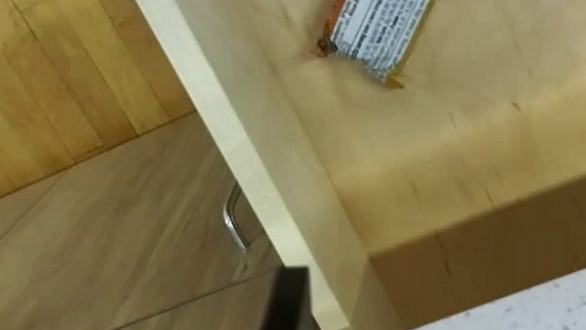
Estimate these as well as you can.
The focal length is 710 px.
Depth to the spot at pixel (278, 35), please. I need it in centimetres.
It's 35.4 centimetres away.
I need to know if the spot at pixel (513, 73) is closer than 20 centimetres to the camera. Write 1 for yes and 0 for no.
0
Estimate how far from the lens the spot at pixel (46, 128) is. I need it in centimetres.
122.3 centimetres.
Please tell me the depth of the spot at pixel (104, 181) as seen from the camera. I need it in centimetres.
Roughly 93.9 centimetres.
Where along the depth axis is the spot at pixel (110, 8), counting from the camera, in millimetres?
1127 millimetres.
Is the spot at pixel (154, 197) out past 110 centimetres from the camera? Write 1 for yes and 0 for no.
0
